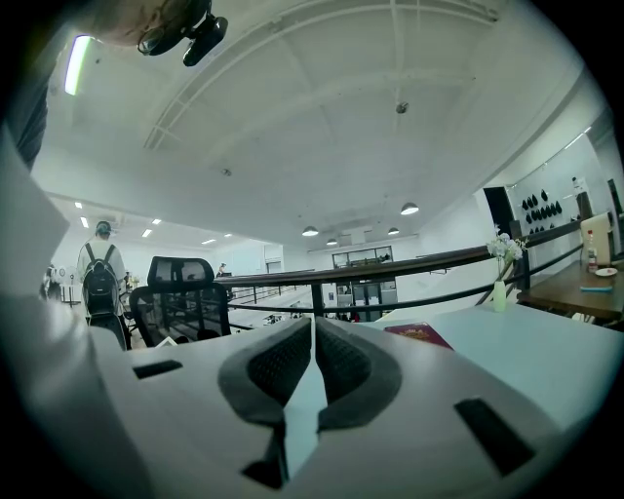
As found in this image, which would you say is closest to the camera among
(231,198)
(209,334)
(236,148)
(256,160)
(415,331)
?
(415,331)

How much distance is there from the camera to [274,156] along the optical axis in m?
2.720

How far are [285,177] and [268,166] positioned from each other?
53.8 centimetres

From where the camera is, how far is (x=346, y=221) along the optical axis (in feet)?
19.115

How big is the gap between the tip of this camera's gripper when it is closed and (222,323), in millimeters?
847

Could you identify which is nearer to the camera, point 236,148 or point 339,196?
point 236,148

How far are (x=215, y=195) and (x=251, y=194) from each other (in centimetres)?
102.3

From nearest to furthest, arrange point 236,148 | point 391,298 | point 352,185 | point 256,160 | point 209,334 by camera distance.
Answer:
point 209,334, point 236,148, point 256,160, point 352,185, point 391,298

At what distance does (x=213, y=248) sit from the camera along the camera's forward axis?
558.6 centimetres

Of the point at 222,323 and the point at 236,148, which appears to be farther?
the point at 236,148

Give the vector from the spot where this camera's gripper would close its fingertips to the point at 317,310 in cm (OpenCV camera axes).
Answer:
(4.1, 32.2, 71.3)

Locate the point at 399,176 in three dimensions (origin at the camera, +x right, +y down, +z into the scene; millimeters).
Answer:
(2408, -1914, 3471)

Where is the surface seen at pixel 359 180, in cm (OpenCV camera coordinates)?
(129.4, -178.3, 369.0)

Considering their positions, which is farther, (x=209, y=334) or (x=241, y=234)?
(x=241, y=234)

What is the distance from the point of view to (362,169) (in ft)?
10.841

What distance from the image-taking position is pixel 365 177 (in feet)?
11.786

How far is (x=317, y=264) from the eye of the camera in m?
6.802

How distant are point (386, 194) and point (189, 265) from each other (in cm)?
499.4

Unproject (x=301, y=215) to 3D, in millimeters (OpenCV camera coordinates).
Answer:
(-345, -1079, 5097)

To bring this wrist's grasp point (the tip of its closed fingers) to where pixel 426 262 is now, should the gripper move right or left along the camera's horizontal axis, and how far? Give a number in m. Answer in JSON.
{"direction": "right", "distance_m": 0.599}

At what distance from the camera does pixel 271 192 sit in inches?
148.73

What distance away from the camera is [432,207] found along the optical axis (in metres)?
4.087

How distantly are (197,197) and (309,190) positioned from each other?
2758 millimetres

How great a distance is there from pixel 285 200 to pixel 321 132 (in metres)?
2.222

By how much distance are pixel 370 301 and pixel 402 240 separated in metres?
3.061

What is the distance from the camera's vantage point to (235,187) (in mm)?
3239

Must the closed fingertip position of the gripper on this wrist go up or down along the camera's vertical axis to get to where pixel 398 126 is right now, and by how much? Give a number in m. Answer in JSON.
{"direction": "up", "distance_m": 2.380}
